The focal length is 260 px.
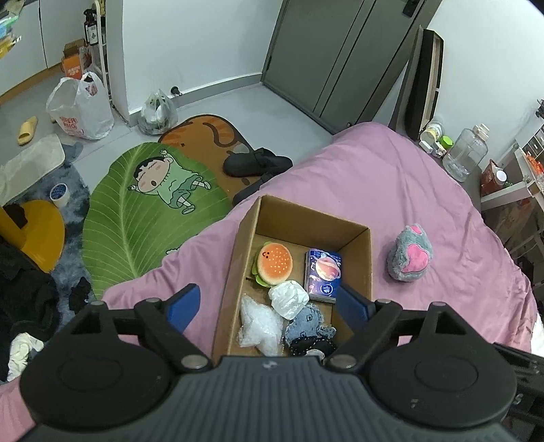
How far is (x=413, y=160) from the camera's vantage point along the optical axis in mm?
579

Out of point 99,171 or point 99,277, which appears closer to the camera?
point 99,277

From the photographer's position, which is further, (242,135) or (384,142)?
(242,135)

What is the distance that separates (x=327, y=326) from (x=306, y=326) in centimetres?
4.4

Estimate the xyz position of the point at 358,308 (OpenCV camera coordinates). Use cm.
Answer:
(4.1, 4.1, 10.9)

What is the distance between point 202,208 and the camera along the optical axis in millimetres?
880

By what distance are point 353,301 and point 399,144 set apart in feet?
2.04

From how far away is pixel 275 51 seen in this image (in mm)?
1287

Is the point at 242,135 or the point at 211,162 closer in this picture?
the point at 211,162

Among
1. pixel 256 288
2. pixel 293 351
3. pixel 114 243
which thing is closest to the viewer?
pixel 293 351

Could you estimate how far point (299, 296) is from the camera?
291 mm

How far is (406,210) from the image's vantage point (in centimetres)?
47.8

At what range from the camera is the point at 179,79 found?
1045 mm

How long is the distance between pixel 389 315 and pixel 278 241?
28.2 cm

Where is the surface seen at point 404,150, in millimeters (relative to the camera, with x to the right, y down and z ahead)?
(351, -188, 589)

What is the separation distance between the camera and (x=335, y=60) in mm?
1090

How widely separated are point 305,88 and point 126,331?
1498 millimetres

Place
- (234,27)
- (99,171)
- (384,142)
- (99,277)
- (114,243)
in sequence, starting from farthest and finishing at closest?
(234,27), (99,171), (114,243), (99,277), (384,142)

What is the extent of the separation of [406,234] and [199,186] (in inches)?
29.83

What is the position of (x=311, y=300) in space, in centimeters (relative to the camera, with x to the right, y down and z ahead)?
(5.4, 10.8, 33.3)

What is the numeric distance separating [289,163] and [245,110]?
1.618 feet

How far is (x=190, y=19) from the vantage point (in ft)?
2.61

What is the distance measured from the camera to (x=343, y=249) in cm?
35.6
